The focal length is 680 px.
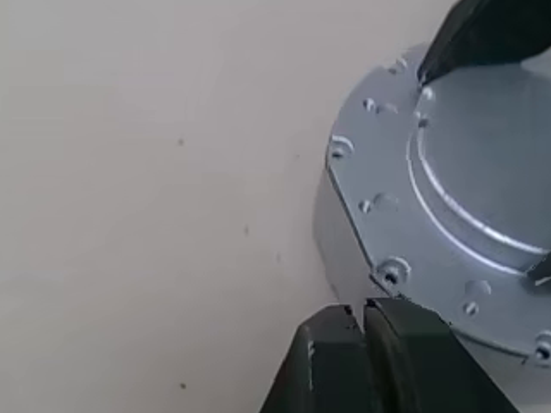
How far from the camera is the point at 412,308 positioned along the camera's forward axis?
0.295ft

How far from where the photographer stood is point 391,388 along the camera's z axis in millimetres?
73

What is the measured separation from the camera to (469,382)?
0.235 ft

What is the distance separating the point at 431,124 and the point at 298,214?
0.04 meters

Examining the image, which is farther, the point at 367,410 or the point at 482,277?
the point at 482,277

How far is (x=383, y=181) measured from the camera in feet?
0.49

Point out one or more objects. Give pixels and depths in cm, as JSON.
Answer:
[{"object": "motor housing", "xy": [526, 174], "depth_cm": 15.0}]

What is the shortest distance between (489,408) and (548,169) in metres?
0.10

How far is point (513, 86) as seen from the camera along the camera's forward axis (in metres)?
0.17

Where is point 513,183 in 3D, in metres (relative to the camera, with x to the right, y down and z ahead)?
(0.052, -0.005, 0.148)

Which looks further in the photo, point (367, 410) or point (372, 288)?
point (372, 288)

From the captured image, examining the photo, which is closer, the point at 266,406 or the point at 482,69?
the point at 266,406

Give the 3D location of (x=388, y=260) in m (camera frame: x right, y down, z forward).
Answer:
(0.023, 0.011, 0.139)

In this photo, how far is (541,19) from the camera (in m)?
0.16

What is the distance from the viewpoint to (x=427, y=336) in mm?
79

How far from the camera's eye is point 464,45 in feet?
0.54
